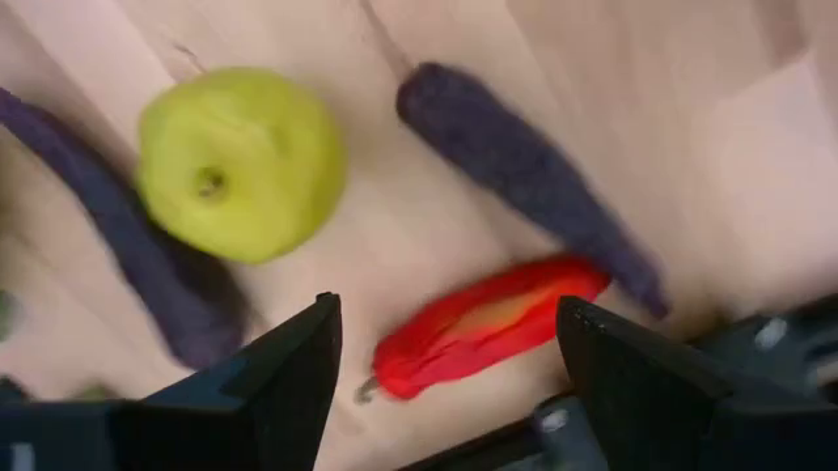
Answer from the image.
the red pepper at (490, 321) distance from fingertips ... 3.8 inches.
required lateral move for the green apple at (242, 172) ... Left.
remaining stroke from the gripper tips to the green apple at (242, 172) ... 1.8 inches.
the long purple vegetable at (449, 106) distance from fingertips ... 3.3 inches.
